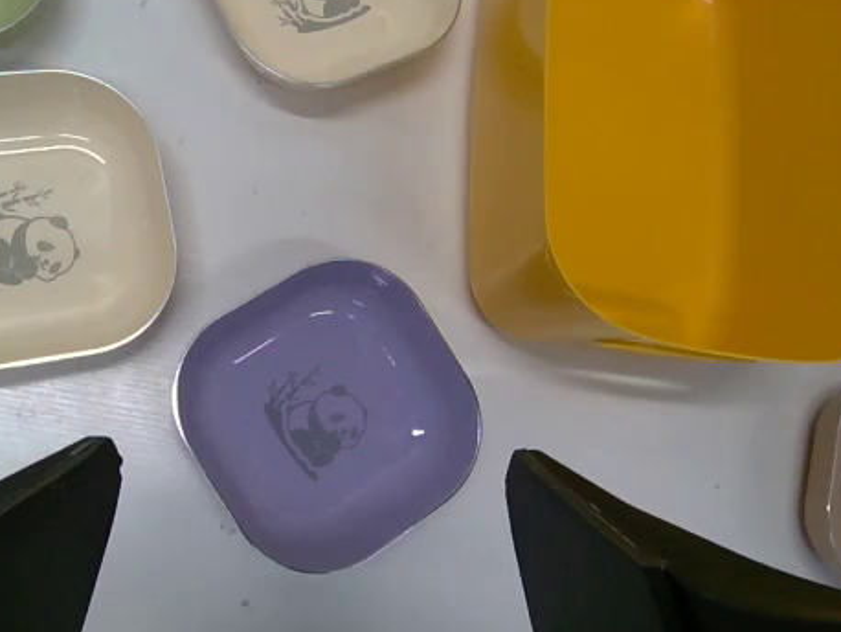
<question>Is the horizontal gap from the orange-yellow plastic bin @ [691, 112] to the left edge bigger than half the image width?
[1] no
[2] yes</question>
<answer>2</answer>
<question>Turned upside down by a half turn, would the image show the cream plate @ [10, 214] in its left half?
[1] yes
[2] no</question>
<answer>2</answer>
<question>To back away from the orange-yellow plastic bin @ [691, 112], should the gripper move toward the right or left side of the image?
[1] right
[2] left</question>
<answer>2</answer>
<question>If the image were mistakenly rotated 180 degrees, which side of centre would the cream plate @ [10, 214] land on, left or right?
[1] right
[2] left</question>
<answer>1</answer>
